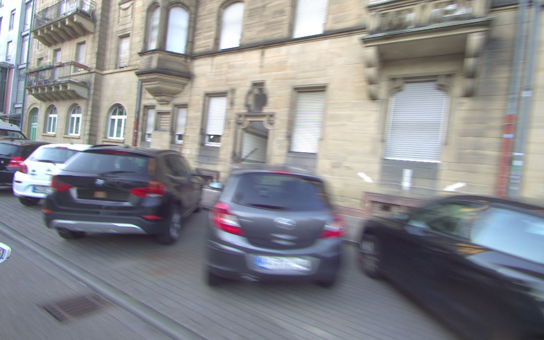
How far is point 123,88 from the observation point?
15.0 meters

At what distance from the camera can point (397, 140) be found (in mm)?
7963

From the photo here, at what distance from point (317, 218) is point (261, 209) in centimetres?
63

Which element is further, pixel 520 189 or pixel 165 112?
pixel 165 112

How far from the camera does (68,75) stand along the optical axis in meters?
17.5

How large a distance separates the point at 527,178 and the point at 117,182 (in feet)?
27.0

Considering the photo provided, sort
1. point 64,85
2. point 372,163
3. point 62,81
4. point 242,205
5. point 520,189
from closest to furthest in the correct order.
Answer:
point 242,205, point 520,189, point 372,163, point 64,85, point 62,81

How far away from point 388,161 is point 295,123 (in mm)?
3319

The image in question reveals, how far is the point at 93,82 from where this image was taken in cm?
1590

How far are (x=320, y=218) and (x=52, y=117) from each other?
74.8 feet

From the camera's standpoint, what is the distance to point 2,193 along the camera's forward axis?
7.66 meters

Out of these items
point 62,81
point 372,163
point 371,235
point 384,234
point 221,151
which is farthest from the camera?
point 62,81

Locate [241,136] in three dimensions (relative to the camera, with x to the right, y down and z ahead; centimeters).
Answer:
(-124, -154, 1082)

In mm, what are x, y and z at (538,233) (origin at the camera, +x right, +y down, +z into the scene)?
(2075, 418, 2189)

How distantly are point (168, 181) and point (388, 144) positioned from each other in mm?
6221

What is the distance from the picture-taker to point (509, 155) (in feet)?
20.9

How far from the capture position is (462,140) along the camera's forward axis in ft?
22.8

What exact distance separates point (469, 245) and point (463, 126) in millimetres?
5618

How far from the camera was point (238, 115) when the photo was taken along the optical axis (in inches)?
425

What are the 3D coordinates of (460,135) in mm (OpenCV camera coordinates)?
(4667, -1025, 6971)

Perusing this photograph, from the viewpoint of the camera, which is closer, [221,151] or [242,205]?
[242,205]

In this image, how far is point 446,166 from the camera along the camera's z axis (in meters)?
7.09

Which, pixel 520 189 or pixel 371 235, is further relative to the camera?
pixel 520 189
